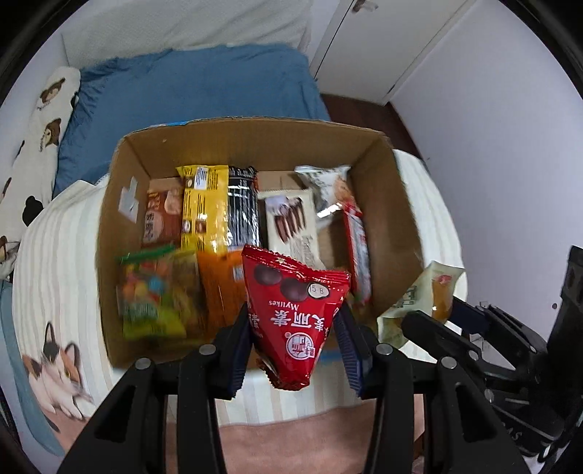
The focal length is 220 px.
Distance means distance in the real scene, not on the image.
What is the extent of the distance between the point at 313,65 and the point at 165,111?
123.1cm

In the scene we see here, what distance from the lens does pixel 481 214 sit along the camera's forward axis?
3.924ft

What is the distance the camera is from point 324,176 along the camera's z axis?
292 millimetres

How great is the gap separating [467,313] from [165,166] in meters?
0.36

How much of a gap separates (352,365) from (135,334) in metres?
0.21

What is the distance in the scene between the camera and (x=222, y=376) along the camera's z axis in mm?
66

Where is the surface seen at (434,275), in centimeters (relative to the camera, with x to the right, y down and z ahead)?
(8.9, 1.7, 12.1)

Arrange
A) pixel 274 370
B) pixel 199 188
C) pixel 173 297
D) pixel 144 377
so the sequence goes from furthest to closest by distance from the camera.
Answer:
1. pixel 199 188
2. pixel 173 297
3. pixel 274 370
4. pixel 144 377

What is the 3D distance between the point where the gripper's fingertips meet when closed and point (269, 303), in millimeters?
42

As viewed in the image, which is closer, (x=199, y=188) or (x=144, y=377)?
(x=144, y=377)

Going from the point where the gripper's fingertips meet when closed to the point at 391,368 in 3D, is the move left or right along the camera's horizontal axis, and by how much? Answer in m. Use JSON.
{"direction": "right", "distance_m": 0.034}

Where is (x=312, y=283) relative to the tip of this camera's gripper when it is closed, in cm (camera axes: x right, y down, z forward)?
(0.8, -2.0, -3.4)

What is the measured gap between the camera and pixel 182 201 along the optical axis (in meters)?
0.26

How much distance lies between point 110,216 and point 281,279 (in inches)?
7.94

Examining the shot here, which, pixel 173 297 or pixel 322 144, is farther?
pixel 322 144

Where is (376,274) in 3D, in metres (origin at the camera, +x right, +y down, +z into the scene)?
(0.122, 0.039, 0.309)

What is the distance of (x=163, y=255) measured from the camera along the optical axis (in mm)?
193

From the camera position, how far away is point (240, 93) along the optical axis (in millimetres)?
767

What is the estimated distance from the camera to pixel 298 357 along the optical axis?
82 mm

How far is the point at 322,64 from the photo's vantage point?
128.0 cm

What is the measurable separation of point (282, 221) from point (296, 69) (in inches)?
41.72

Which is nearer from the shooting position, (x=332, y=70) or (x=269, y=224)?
(x=269, y=224)

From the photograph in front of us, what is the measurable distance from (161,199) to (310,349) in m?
0.27

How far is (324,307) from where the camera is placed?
0.300 ft

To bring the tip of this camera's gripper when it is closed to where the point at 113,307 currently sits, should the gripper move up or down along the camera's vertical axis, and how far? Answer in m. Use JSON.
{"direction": "down", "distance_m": 0.023}

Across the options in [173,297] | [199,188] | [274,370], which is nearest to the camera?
[274,370]

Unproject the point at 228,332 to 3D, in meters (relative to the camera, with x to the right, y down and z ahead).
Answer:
(-0.028, 0.036, 0.089)
